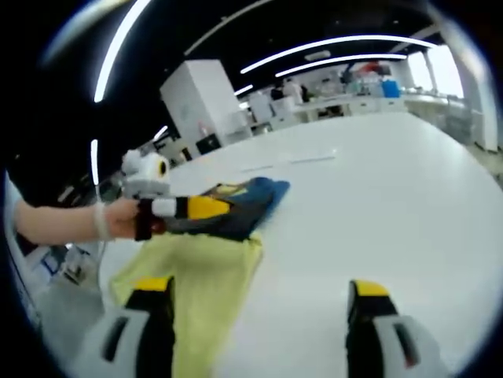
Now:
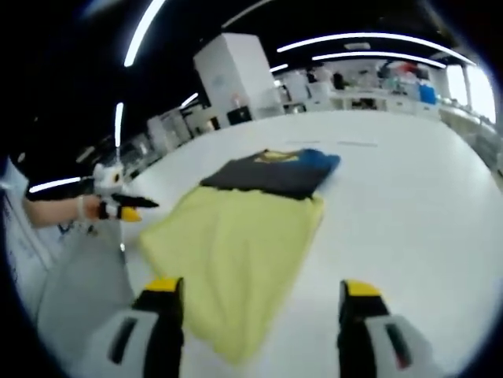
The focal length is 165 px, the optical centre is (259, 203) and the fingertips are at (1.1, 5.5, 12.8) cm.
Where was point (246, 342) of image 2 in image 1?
out of view
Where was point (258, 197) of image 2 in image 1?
[204, 240]
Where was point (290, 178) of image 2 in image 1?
[232, 216]
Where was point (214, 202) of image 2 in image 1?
[167, 249]
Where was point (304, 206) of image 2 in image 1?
[242, 248]
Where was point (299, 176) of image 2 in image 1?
[241, 212]
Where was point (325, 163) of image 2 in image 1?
[269, 193]
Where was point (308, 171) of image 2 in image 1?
[250, 205]
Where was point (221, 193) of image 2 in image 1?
[173, 238]
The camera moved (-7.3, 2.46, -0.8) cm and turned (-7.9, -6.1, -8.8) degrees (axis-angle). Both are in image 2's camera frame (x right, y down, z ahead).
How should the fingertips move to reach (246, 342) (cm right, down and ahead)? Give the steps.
Match in image 1: out of view, so can't triangulate
Depth by eye ≈ 10.9 cm
Right of the camera ≈ -1.1 cm
Down from the camera ≈ 12.5 cm
Offset = (right, down, depth) − fingertips = (-1.1, 12.5, 10.9) − (1.1, 5.5, 12.8) = (-2.2, 7.0, -1.9) cm
Between the fingers? no
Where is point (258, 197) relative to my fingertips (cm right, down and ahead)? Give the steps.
Match in image 1: (204, 240)
Lens distortion: too large to triangulate
Depth by eye ≈ 29.8 cm
Right of the camera = (x − centre x) × depth ÷ focal length = (258 − 259) × 29.8 ÷ 165 = -0.2 cm
Down from the camera = (y − centre y) × depth ÷ focal length = (197 − 203) × 29.8 ÷ 165 = -1.1 cm
Offset = (right, down, depth) − fingertips = (-0.2, -1.1, 29.8) − (1.1, 5.5, 12.8) = (-1.3, -6.6, 17.0) cm
Between the fingers? no
